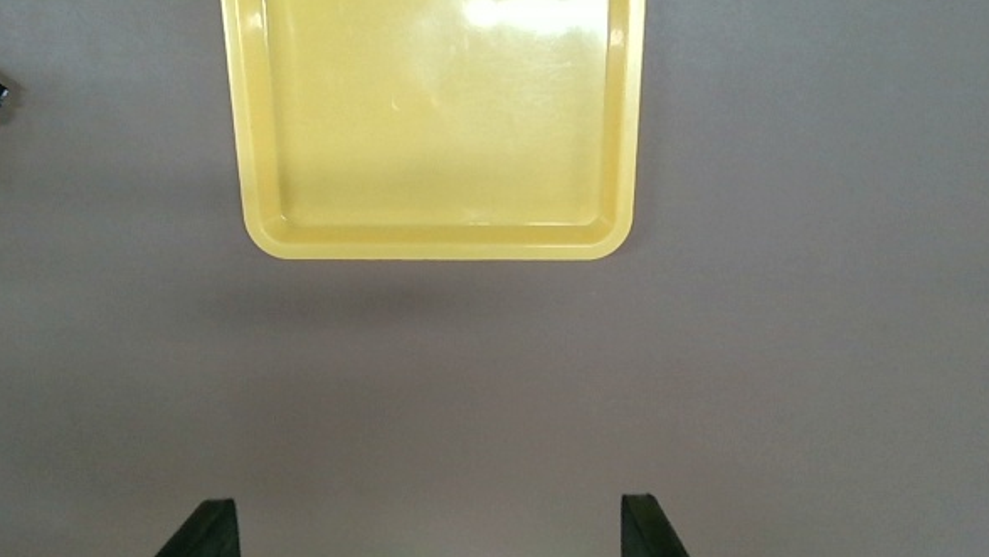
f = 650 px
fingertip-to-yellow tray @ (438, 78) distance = 0.443 meters
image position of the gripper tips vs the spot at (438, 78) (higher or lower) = lower
